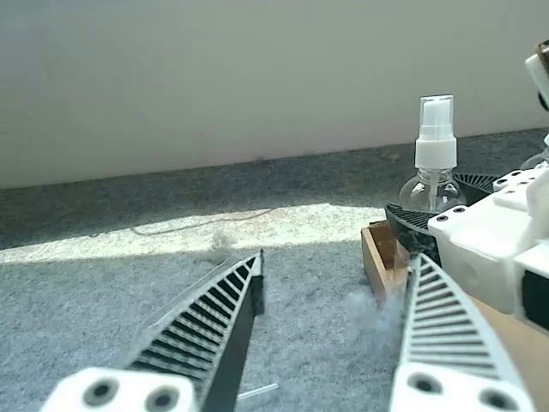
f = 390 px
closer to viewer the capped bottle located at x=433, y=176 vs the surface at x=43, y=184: the capped bottle located at x=433, y=176
